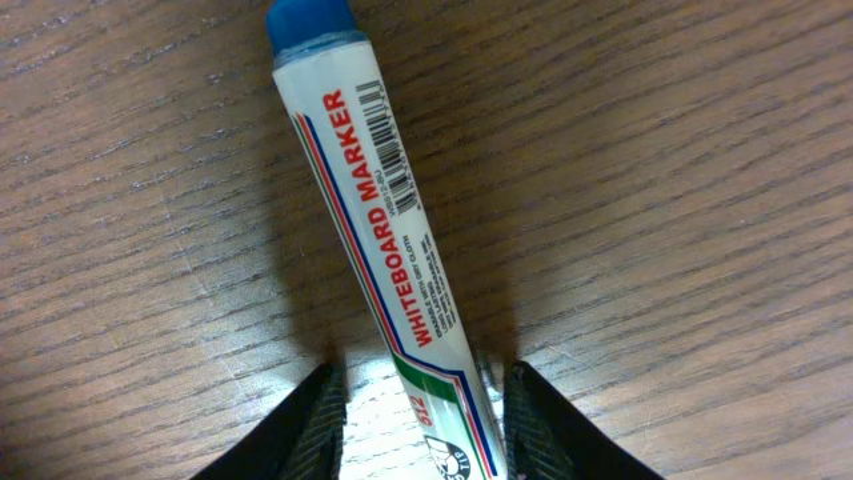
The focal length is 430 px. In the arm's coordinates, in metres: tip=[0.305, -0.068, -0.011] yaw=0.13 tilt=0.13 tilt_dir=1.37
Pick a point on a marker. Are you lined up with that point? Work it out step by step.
Marker: pixel (327, 78)
Where the gripper would land: (421, 396)
Error right in the picture ≈ -0.015 m
Error up in the picture ≈ 0.065 m
Picture right, in the arm's axes = (cos(yaw), sin(yaw)) = (cos(0.13), sin(0.13)) = (0.992, 0.130)
Picture up, in the arm's axes = (-sin(yaw), cos(yaw)) = (-0.130, 0.992)
Move = error right × picture right + error up × picture up = -0.015 × (0.992, 0.130) + 0.065 × (-0.130, 0.992) = (-0.023, 0.063) m
New position = tip + move = (0.305, -0.068) + (-0.023, 0.063) = (0.282, -0.005) m
Length of the move = √((-0.023)² + 0.063²) = 0.067 m
Lined up (within 0.02 m)? 0.067 ≥ 0.02, so no
